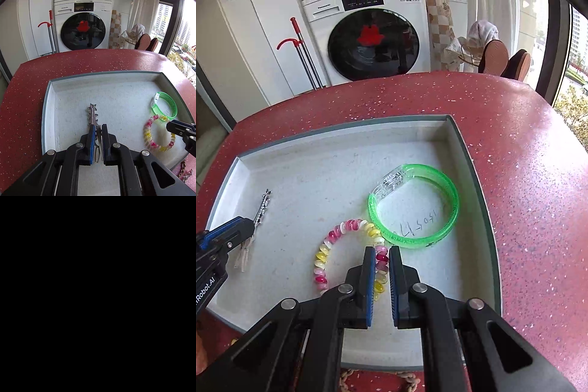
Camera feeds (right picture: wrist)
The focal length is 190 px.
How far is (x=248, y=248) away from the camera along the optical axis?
0.149 meters

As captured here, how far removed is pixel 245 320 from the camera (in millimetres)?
111

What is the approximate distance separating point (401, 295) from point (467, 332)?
0.032 meters

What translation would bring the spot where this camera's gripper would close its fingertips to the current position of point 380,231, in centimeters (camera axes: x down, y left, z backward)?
(-1.6, 0.2, -1.5)

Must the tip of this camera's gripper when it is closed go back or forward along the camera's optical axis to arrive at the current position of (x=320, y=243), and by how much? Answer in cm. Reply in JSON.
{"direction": "forward", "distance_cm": 2.2}

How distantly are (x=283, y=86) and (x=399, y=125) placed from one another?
3.580 ft

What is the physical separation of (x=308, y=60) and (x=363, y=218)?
87.9 centimetres

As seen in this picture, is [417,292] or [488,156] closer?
[417,292]

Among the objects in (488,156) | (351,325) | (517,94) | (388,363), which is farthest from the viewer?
(517,94)

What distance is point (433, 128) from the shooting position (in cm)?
18.5

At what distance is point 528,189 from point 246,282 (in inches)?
12.35

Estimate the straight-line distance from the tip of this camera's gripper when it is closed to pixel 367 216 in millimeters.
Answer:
42

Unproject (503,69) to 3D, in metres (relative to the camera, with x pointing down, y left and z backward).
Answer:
(-0.494, -0.435, -0.492)

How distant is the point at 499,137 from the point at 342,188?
0.201 meters

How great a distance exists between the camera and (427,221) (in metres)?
0.150

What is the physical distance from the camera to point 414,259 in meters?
0.134

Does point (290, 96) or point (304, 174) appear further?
point (290, 96)

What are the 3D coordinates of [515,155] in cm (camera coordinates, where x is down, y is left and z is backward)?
(-5.0, -14.9, -18.4)

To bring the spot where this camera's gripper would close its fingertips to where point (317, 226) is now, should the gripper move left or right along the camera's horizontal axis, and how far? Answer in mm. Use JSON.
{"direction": "left", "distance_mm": 61}

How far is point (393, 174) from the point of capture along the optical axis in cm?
16.5

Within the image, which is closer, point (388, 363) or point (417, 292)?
point (417, 292)

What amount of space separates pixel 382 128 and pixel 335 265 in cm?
14.1

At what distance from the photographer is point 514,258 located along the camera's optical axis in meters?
0.127

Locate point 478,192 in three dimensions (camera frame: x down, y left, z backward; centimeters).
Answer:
(-0.3, -6.4, -12.6)

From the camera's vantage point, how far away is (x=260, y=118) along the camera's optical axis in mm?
321

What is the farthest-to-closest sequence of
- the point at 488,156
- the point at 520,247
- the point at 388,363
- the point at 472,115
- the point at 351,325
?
the point at 472,115 > the point at 488,156 > the point at 520,247 > the point at 388,363 > the point at 351,325

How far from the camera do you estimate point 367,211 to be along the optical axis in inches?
6.33
